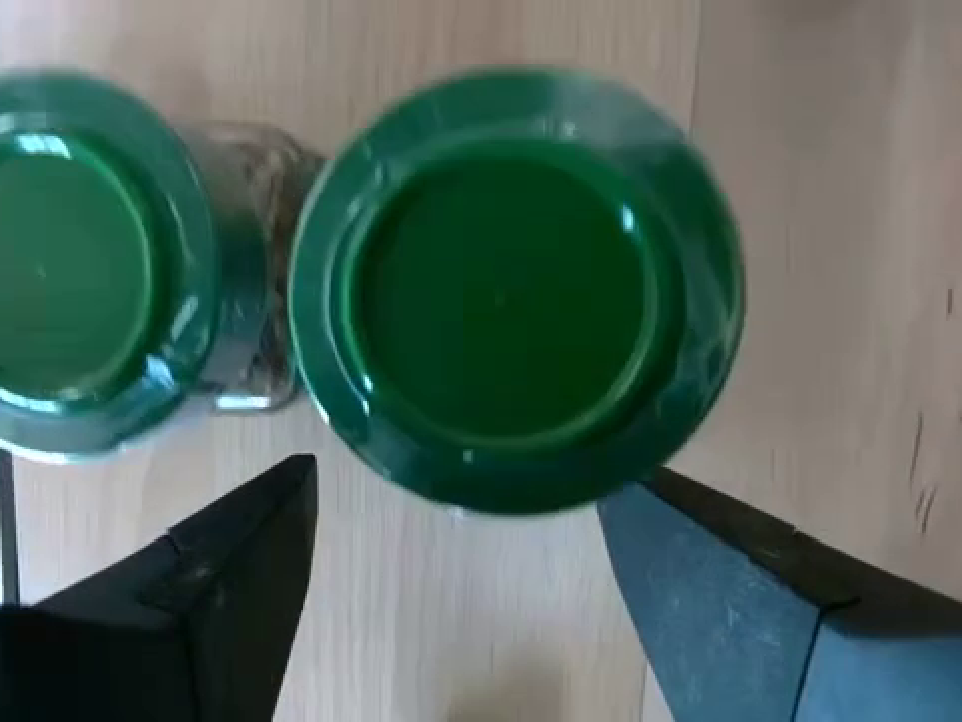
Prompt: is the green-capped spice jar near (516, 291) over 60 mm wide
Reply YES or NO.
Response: NO.

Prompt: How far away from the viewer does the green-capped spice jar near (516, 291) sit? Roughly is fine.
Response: Around 6 cm.

